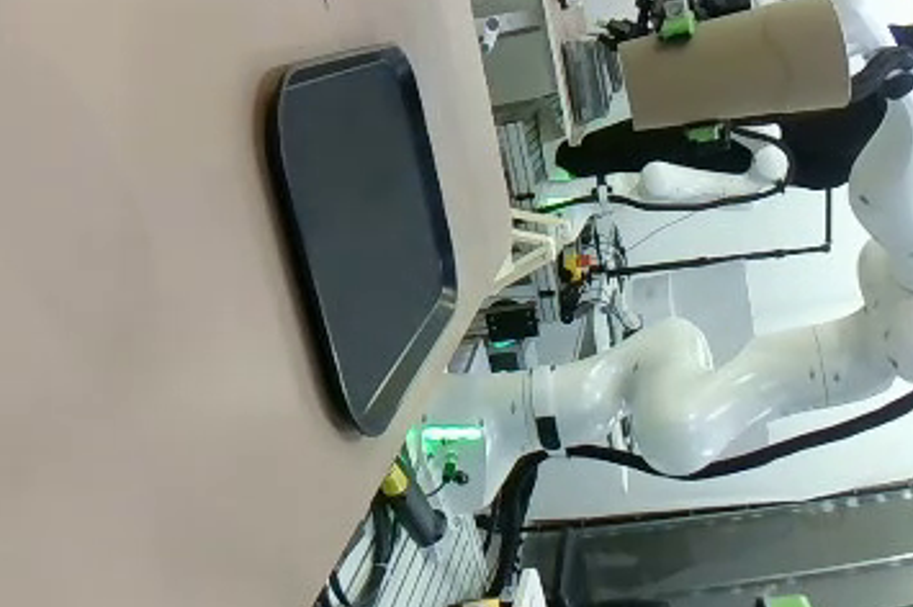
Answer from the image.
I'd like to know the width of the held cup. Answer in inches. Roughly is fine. 3 in
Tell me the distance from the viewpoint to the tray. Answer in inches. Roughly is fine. 29 in
